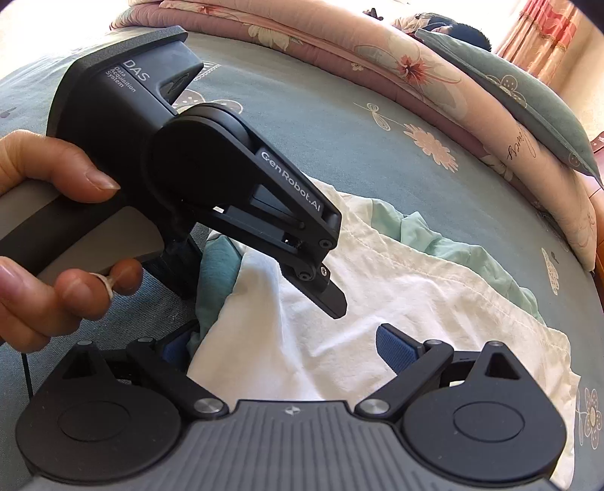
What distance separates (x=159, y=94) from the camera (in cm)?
9.7

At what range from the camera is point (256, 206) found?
0.392ft

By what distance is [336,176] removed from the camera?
336 millimetres

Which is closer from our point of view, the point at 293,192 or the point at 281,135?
the point at 293,192

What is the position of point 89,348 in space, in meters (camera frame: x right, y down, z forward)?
(-0.067, 0.029, 0.073)

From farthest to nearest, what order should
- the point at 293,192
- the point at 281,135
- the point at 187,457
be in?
1. the point at 281,135
2. the point at 293,192
3. the point at 187,457

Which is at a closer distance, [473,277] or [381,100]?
[473,277]

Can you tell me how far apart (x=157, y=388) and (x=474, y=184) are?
643 mm

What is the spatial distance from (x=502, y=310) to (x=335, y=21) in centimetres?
71.1

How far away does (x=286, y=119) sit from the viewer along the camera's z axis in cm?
38.5

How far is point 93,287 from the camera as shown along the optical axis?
0.087 m

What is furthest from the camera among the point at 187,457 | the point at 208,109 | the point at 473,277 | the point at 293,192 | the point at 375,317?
the point at 473,277

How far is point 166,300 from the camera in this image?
0.196 metres

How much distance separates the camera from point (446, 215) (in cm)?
37.5

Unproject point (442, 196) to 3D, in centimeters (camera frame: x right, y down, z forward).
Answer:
(24.9, -10.6, 40.6)

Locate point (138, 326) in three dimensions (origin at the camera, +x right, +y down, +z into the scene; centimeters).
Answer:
(-11.0, 4.7, 17.9)

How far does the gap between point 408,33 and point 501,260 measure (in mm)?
664

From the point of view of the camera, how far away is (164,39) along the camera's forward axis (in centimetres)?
9.9

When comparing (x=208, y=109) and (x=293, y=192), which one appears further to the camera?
(x=293, y=192)

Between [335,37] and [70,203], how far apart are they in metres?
0.731

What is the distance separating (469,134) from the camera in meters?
0.587

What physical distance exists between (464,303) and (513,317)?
0.094 m

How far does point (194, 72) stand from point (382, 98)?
651 mm
